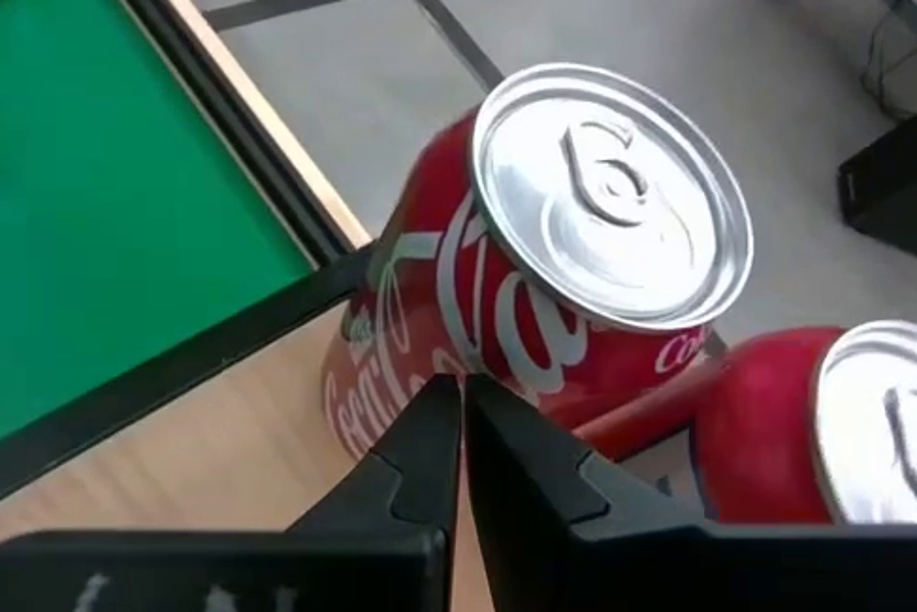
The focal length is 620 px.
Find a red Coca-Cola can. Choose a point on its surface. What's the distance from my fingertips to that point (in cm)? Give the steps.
Where the fingertips would meet: at (473, 405), depth ≈ 10.9 cm
Red Coca-Cola can: at (548, 289), depth ≈ 9.5 cm
Forward = object depth - fingertip depth = 9.5 - 10.9 = -1.4 cm
Right of the fingertips ≈ 1.0 cm
Down from the fingertips ≈ -2.0 cm
Straight-line distance = √(forward² + right² + down²) = √((-1.4)² + 1.0² + (-2.0)²) = 2.6 cm
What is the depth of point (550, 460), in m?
0.07
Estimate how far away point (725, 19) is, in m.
2.20
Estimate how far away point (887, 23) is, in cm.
240.3
